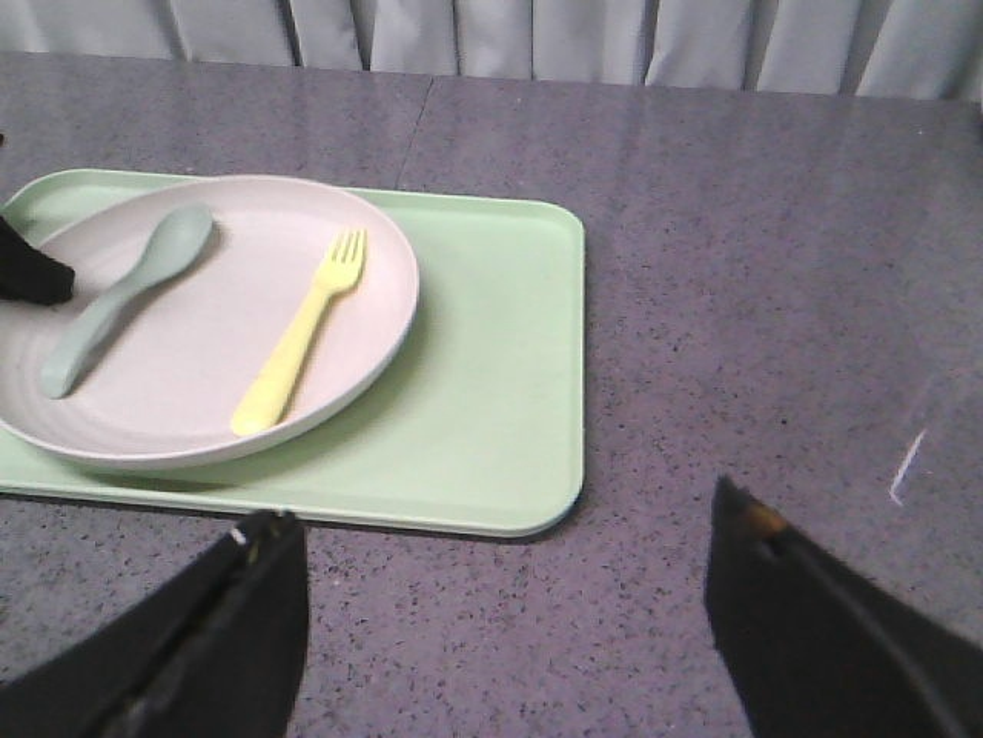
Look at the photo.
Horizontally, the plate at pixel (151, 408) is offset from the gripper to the left.
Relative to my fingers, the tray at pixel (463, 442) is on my left.
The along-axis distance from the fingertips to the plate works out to 245 mm.
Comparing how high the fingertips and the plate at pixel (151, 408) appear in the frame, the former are lower.
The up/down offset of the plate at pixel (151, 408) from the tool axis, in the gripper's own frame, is 88 mm down.
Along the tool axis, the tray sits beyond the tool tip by 229 mm.
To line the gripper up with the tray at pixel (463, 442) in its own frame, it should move 16 mm left and 98 mm down.
